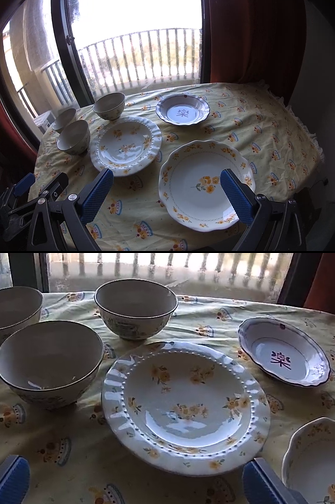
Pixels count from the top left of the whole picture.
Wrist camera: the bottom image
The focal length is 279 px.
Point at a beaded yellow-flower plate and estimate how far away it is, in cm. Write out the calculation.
Position in the image: (185, 408)
Edge pixels: (103, 383), (268, 433)
Apparent span = √((268 − 103)² + (433 − 383)²) = 172 px
Actual span ≈ 20.1 cm
Depth = focal length × actual span ÷ apparent span = 279 × 20.1 ÷ 172 = 32.6 cm
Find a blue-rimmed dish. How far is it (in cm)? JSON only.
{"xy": [284, 351], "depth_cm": 44.6}
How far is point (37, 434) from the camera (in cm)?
30.1
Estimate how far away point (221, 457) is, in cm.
26.5
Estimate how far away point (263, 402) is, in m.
0.323
